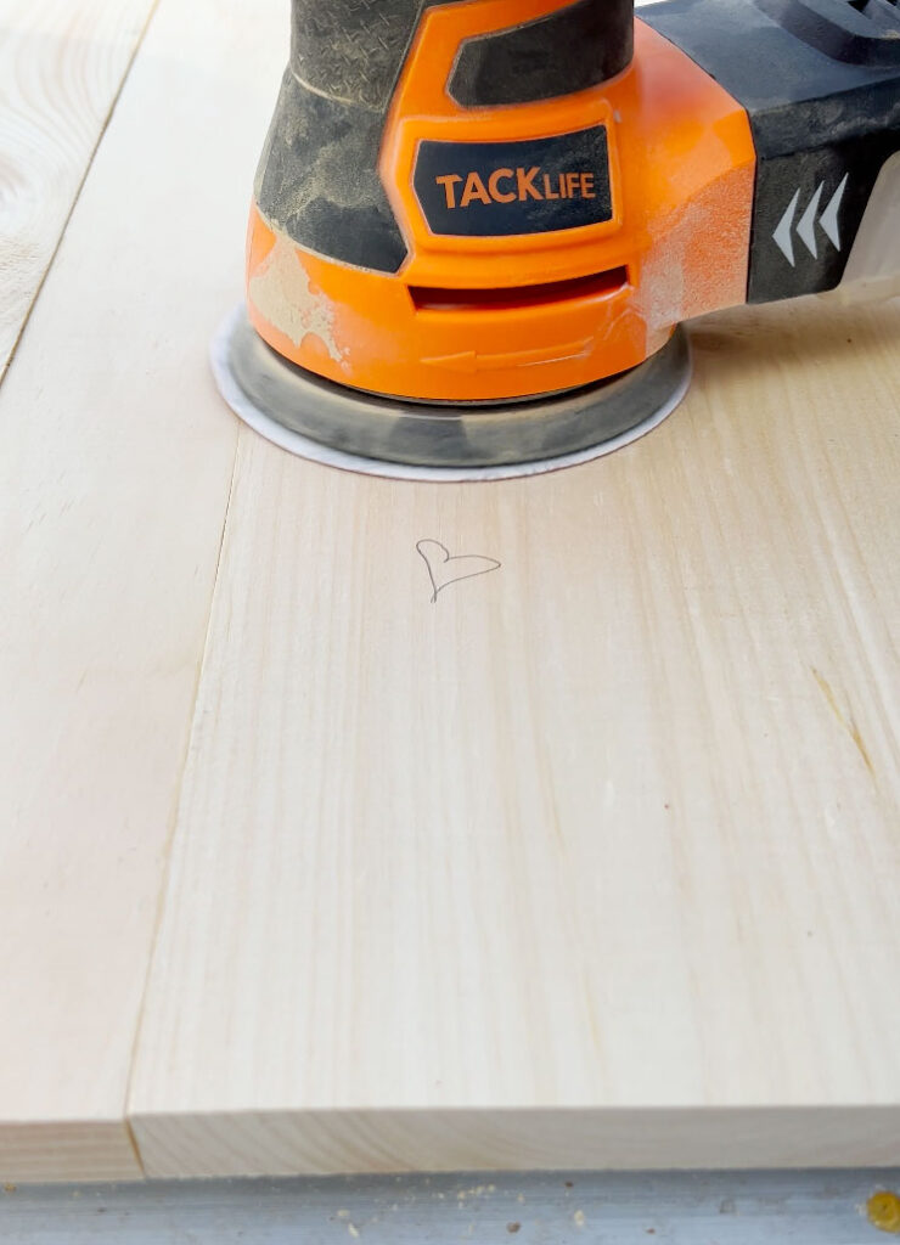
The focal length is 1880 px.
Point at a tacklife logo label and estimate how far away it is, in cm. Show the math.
Location: (516, 186)
Edges: (416, 193), (607, 178)
Apparent size = sqrt((607 - 416)^2 + (193 - 178)^2) = 192 px
Physical size ≈ 4.8 cm
Distance from the camera = focal length * physical size / apparent size = 1880 * 4.8 / 192 = 47.0 cm
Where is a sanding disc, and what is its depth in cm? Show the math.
Location: (446, 424)
Edges: (230, 406), (656, 424)
Apparent size = sqrt((656 - 230)^2 + (424 - 406)^2) = 426 px
Physical size ≈ 11.5 cm
Distance from the camera = focal length * physical size / apparent size = 1880 * 11.5 / 426 = 50.8 cm
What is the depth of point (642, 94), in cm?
48.8
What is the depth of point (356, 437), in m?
0.506
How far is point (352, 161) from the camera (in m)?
0.474
